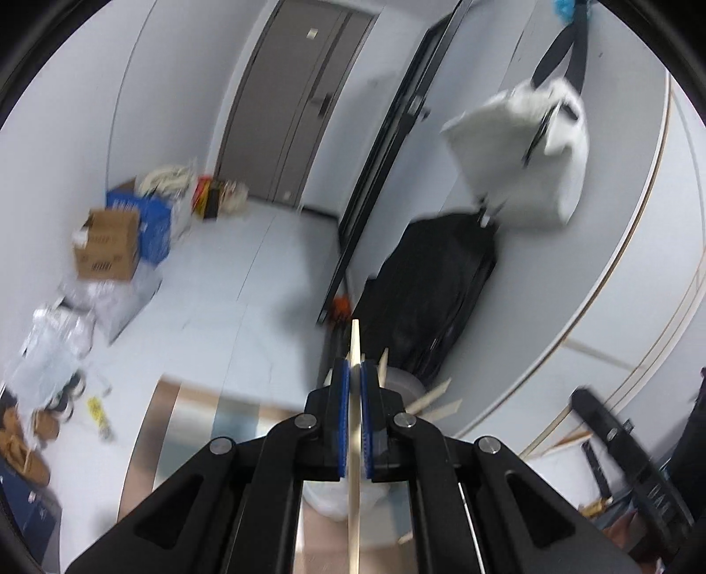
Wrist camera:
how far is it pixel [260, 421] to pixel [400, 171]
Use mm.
Around 1171 millimeters
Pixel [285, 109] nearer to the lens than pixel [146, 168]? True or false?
False
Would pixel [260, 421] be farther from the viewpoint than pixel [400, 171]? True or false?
False
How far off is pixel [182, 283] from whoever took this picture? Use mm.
Around 1081 millimeters
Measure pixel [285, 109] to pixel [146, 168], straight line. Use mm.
Around 1312 millimeters
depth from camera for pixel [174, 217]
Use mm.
Around 1132 millimeters
